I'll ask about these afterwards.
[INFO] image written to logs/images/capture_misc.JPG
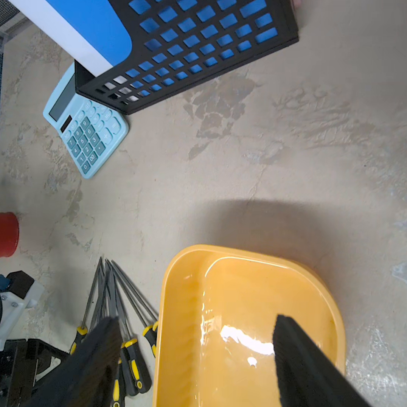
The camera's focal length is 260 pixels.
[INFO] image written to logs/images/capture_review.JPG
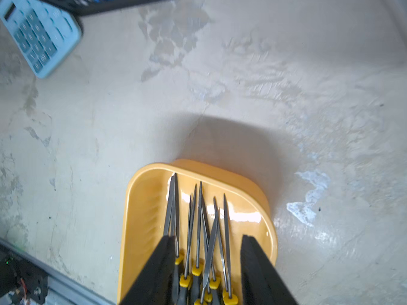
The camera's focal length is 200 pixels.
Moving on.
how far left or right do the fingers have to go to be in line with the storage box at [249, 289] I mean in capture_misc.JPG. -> Probably 5.8 centimeters to the right.
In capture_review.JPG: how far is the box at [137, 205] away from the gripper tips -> roughly 17.4 centimeters
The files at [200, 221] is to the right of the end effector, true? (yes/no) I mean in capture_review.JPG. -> no
